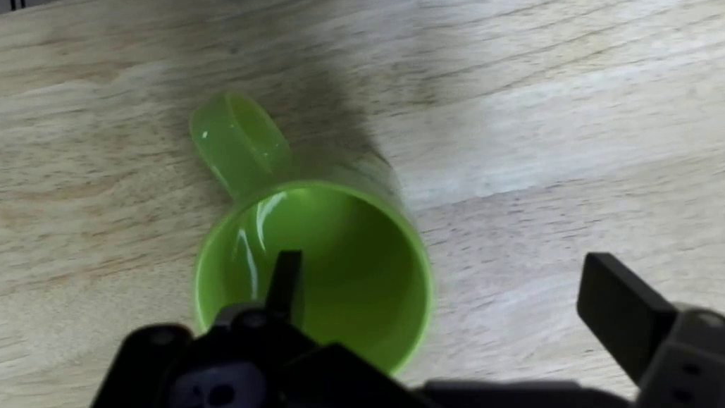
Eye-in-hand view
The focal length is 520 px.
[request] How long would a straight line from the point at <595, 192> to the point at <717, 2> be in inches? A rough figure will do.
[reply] 4 inches
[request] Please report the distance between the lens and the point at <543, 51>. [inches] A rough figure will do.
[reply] 10 inches
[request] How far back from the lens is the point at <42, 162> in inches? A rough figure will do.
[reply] 10 inches
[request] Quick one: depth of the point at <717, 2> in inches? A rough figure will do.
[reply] 10 inches
